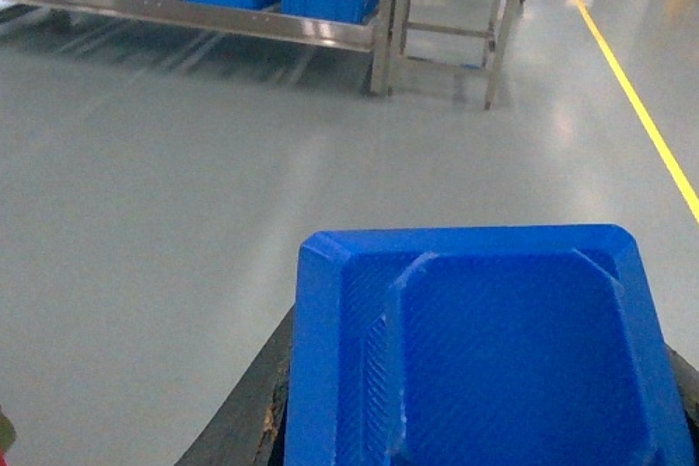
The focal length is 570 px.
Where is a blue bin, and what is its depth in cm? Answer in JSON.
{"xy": [483, 368], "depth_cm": 6.4}
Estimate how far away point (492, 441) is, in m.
0.06
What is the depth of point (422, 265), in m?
0.07
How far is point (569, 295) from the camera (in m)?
0.07
